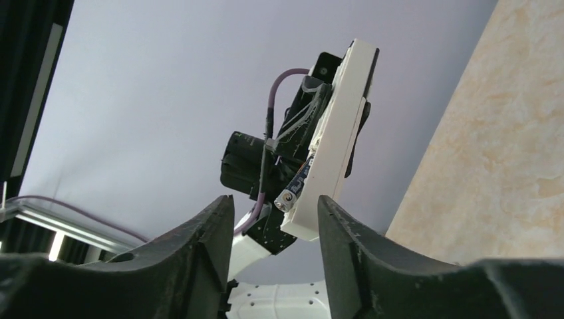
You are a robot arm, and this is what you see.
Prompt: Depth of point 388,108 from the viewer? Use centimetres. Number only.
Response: 73.0

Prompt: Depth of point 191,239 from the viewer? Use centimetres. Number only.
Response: 8.7

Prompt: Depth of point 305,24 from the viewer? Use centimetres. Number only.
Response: 69.7

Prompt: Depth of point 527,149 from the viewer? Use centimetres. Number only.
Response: 41.5

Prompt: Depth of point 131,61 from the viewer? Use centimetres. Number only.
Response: 71.1

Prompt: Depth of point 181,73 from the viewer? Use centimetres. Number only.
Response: 71.6

